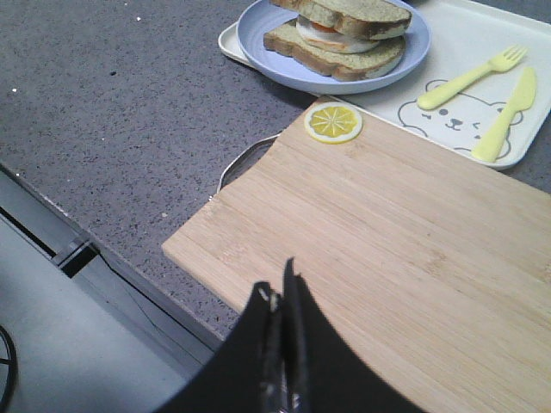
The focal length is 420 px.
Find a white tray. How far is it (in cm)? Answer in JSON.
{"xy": [471, 30], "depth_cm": 53.8}
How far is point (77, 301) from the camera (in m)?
1.337
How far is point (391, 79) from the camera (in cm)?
43.7
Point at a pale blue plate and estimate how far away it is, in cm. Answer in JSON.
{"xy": [263, 16], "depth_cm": 54.1}
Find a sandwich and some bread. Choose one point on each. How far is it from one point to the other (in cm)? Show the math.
Sandwich: at (347, 40), depth: about 46.4 cm
Bread: at (368, 64), depth: about 45.7 cm
Offset in the image plane: about 3.5 cm
Depth offset = 46.4 - 45.7 = 0.7 cm
Straight-line distance = sqrt(offset in the image plane^2 + depth offset^2) = sqrt(3.5^2 + 0.7^2) = 3.6 cm
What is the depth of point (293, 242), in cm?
34.9
